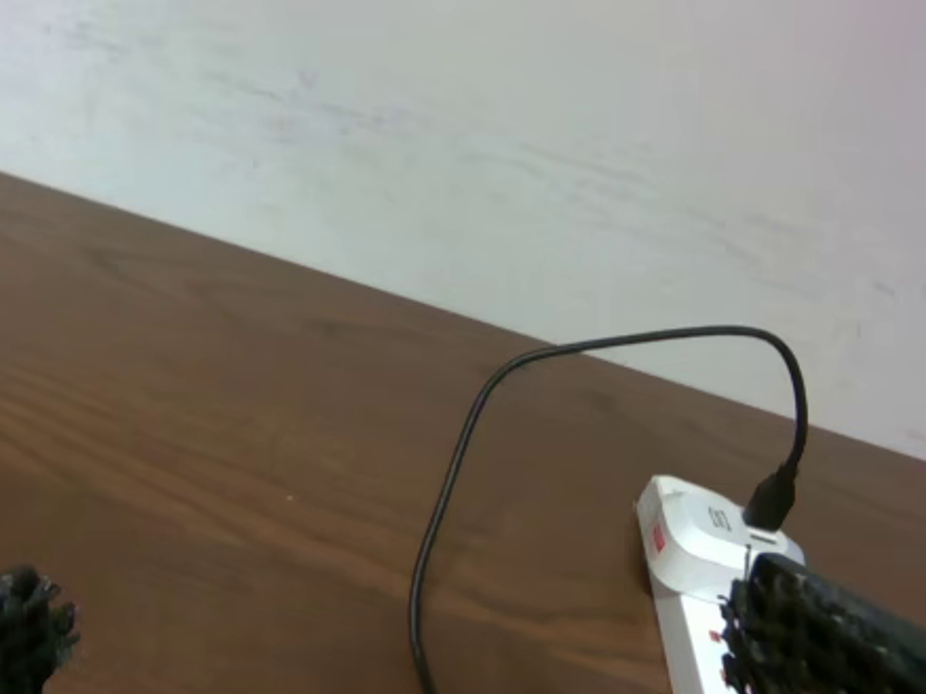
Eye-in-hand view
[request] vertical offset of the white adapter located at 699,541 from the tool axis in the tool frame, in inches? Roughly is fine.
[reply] Move 5 inches down.
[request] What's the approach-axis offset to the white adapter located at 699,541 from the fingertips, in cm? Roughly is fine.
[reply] 19 centimetres or so.
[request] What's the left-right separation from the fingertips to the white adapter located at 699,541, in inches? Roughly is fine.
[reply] My estimate is 6 inches to the right.
